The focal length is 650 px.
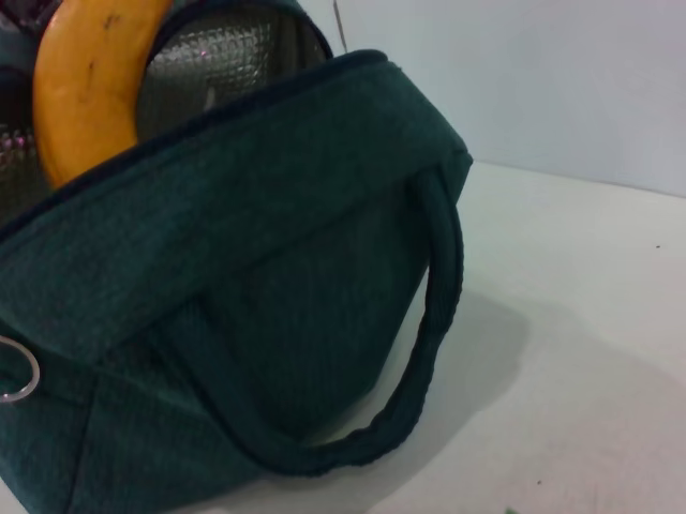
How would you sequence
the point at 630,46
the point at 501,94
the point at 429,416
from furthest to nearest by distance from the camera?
1. the point at 501,94
2. the point at 630,46
3. the point at 429,416

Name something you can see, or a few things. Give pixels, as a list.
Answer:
- bag (267, 245)
- loop handle (435, 332)
- banana (87, 87)

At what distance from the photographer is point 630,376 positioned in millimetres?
323

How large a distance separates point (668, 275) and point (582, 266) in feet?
0.163

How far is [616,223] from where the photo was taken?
45.0 centimetres

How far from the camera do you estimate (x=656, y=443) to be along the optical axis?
0.933 feet

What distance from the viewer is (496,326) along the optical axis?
0.382 metres

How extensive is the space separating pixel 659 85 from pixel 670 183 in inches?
2.73

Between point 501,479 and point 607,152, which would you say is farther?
point 607,152

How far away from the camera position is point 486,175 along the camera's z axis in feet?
1.884

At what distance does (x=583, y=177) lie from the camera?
0.514 metres

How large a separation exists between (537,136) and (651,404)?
281 mm

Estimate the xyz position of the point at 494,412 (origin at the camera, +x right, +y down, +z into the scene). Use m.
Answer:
(0.071, 0.076, 0.322)

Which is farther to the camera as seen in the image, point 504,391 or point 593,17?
point 593,17

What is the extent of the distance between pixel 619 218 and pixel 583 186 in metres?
0.061

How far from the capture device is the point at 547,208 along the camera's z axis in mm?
493

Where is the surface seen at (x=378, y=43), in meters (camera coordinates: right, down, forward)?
(0.028, -0.209, 0.630)

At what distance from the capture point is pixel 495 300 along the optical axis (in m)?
0.405
